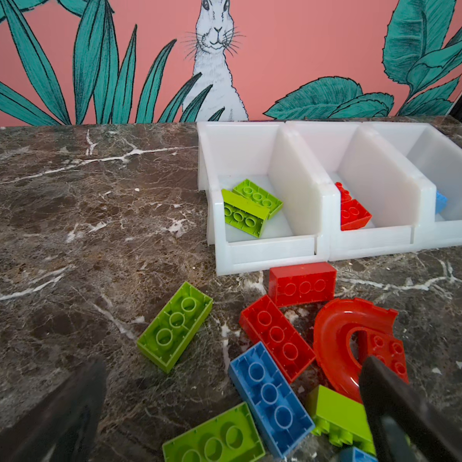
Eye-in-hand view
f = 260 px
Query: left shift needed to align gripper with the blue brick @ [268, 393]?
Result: no
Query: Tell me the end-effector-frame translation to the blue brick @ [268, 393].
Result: right by 3.1cm, down by 10.9cm, forward by 6.0cm
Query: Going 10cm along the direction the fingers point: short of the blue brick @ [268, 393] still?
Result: no
